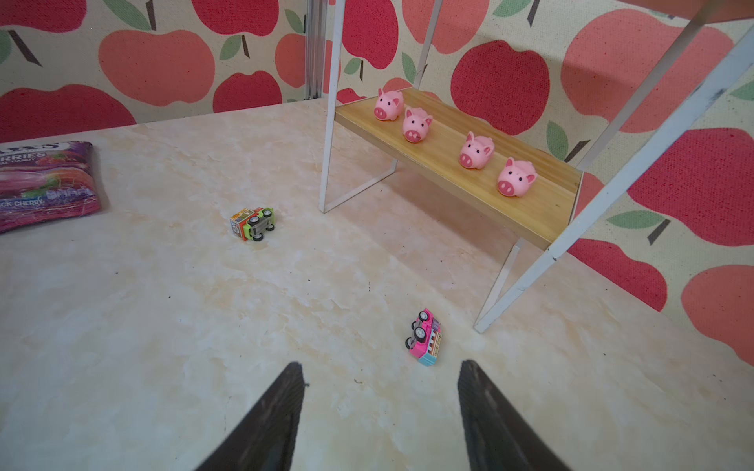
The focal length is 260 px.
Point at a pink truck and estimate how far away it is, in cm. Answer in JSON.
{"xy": [422, 344], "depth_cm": 29.1}
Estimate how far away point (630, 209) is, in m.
0.447
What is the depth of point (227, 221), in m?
0.384
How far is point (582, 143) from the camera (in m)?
0.461
